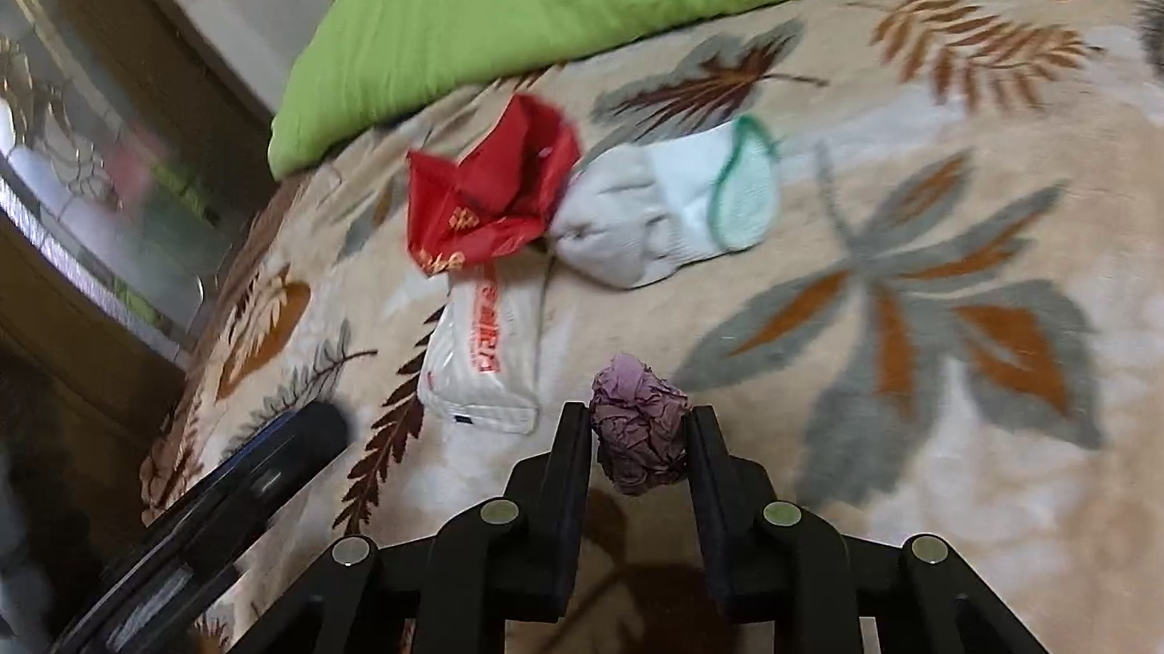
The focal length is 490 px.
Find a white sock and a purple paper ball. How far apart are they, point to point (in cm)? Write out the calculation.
White sock: at (667, 210), depth ~ 19.6 cm
Purple paper ball: at (641, 432), depth ~ 11.7 cm
Difference in the image plane ~ 6.8 cm
Depth difference = 19.6 - 11.7 = 7.9 cm
Straight-line distance = sqrt(difference in the image plane**2 + depth difference**2) = sqrt(6.8**2 + 7.9**2) = 10.4 cm
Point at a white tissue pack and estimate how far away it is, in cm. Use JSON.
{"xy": [486, 359], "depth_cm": 18.9}
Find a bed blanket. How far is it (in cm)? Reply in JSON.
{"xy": [1004, 459], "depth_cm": 10.8}
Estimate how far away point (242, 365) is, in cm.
33.9
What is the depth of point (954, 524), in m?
0.106
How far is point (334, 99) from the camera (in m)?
0.448
